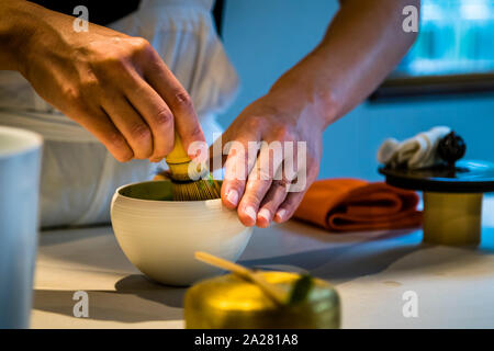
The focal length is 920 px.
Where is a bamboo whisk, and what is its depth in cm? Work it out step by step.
Position in the image: (184, 180)
Edges: (170, 153), (204, 199)
Span in pixels = √((204 − 170)² + (199 − 153)²) = 57 px
Actual span ≈ 5.3 cm
Depth = focal length × actual span / span in pixels = 920 × 5.3 / 57 = 85.5 cm
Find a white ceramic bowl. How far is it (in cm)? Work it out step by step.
Position in the image: (173, 231)
Edges: (111, 215), (243, 250)
Span in pixels = √((243 − 111)² + (250 − 215)²) = 137 px
Actual span ≈ 12.2 cm
Depth = focal length × actual span / span in pixels = 920 × 12.2 / 137 = 81.9 cm
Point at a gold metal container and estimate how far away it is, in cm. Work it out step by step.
Position in the image: (258, 306)
Edges: (184, 303), (339, 306)
Span in pixels = √((339 − 184)² + (306 − 303)²) = 155 px
Actual span ≈ 10.3 cm
Depth = focal length × actual span / span in pixels = 920 × 10.3 / 155 = 61.1 cm
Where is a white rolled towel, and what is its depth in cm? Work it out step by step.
Position in the image: (413, 149)
Edges: (378, 159), (450, 131)
Span in pixels = √((450 − 378)² + (159 − 131)²) = 77 px
Actual span ≈ 9.0 cm
Depth = focal length × actual span / span in pixels = 920 × 9.0 / 77 = 107.5 cm
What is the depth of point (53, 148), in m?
1.116
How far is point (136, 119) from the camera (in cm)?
82.0
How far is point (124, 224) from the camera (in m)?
0.831
